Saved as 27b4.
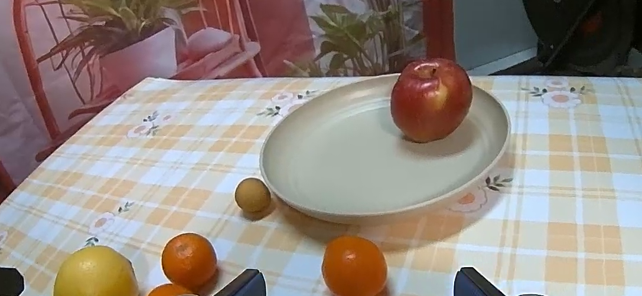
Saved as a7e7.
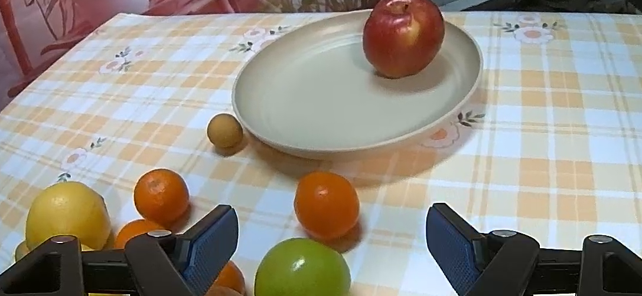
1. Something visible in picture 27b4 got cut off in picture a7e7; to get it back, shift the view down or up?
up
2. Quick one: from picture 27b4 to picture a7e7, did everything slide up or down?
up
